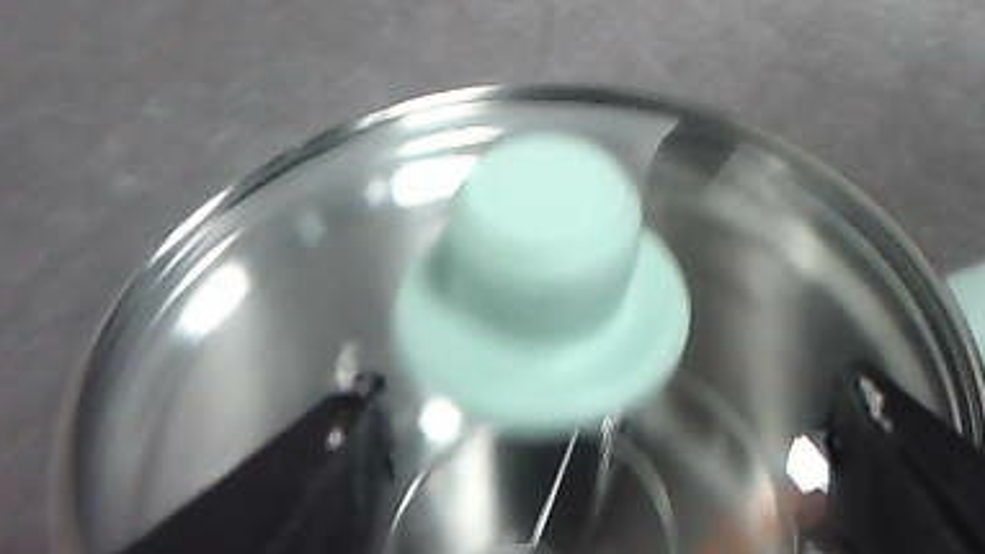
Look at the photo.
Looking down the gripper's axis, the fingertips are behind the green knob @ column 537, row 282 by 5.5 centimetres.
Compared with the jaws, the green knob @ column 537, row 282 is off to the left.
